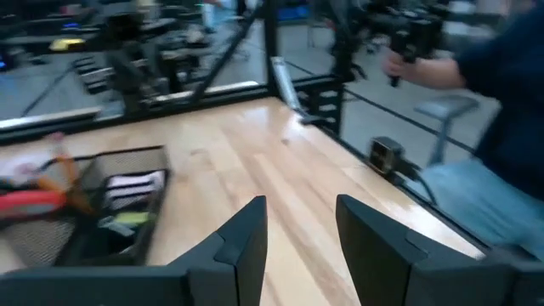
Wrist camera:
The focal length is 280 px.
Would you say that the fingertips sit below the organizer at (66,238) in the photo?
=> no
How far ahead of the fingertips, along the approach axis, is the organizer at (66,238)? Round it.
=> 16 cm
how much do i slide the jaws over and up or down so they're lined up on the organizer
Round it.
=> left 25 cm, down 14 cm
